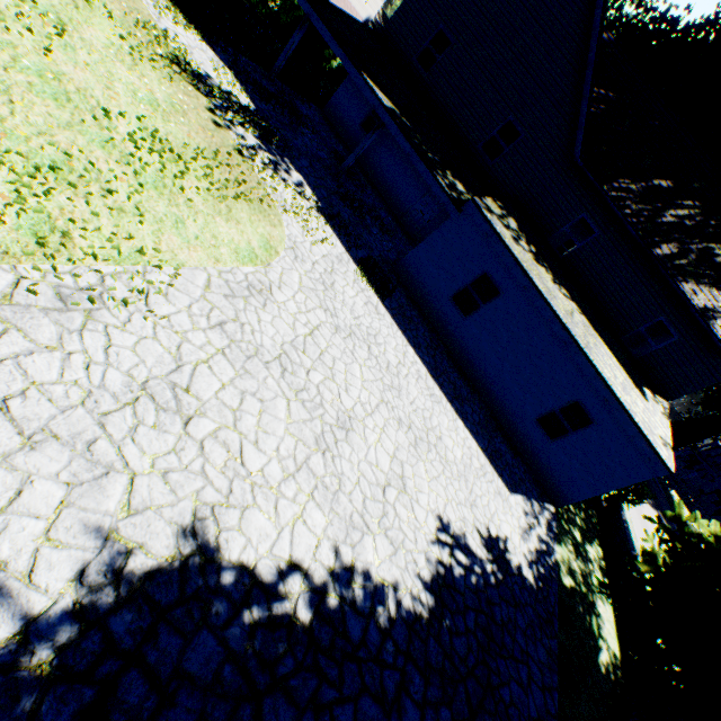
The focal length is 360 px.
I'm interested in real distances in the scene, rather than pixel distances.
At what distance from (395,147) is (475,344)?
10.9 metres

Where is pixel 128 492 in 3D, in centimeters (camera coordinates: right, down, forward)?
(-231, 132, 360)

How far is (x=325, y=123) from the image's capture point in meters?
17.4

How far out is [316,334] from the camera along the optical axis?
7.41 meters

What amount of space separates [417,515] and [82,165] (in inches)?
310

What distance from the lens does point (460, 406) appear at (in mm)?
10867

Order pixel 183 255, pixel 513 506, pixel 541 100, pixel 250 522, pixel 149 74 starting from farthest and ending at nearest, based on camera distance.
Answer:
pixel 541 100 → pixel 513 506 → pixel 149 74 → pixel 183 255 → pixel 250 522

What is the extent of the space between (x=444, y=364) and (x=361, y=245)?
4.85 m

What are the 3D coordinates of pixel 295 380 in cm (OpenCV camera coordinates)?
(-112, 34, 623)

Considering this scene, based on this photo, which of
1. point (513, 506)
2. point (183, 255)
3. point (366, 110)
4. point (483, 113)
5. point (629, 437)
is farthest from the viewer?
point (366, 110)

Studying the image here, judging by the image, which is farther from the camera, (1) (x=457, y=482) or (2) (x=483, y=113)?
(2) (x=483, y=113)

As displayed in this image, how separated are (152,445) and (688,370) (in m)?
17.9

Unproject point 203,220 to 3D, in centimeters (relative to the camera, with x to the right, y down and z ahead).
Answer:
(-294, -262, 673)

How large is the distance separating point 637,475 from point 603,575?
377 centimetres

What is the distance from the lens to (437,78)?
1573cm

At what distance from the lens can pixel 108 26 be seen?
7945mm

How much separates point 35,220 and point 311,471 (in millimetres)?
4781

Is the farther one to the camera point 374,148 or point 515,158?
point 374,148

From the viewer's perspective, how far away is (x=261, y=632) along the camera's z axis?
379cm

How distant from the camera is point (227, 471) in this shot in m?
4.46

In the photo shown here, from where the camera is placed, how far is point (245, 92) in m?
11.8

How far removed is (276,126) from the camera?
40.2 feet

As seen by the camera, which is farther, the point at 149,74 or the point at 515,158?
the point at 515,158
